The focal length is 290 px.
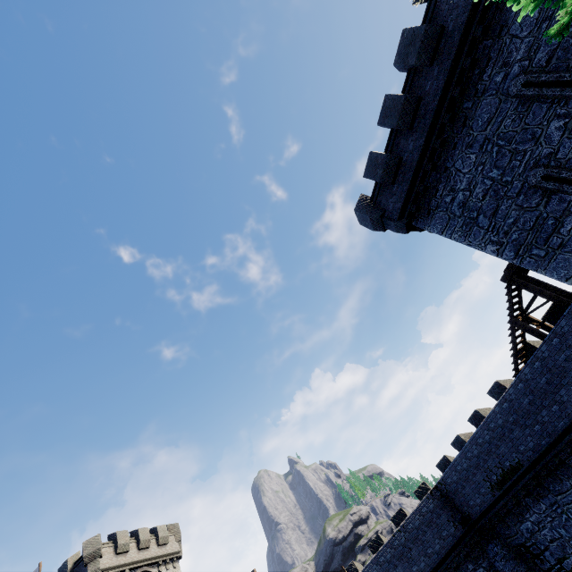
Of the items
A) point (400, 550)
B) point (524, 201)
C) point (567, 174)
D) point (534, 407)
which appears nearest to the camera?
point (567, 174)

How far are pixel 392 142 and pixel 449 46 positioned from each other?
4.03 metres

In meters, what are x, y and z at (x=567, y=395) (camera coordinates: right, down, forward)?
(13.19, 5.12, 13.38)

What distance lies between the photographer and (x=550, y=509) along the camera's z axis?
1508 centimetres

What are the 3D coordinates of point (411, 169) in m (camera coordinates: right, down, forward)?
(6.20, -5.76, 14.12)

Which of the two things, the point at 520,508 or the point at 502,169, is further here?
the point at 520,508

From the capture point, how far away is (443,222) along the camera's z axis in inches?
541

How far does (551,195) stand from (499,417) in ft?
39.9

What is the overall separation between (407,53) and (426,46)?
817 mm

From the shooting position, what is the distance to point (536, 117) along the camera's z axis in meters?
10.5

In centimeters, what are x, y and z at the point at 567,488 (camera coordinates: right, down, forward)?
(1412, 1014, 1432)

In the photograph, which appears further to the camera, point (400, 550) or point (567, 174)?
point (400, 550)

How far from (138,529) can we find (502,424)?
36228 millimetres

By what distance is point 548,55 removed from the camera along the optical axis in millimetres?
9984

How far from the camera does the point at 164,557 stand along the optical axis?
30.8 metres

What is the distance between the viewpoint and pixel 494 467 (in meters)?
16.5

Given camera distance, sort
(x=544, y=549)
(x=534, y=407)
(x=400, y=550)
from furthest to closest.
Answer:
(x=400, y=550), (x=544, y=549), (x=534, y=407)

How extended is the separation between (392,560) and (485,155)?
81.7 feet

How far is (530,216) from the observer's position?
36.3 ft

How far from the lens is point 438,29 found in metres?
11.9

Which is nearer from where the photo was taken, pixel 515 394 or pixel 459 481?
pixel 515 394

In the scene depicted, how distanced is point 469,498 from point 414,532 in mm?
4555

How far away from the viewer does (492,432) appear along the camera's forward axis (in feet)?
53.5
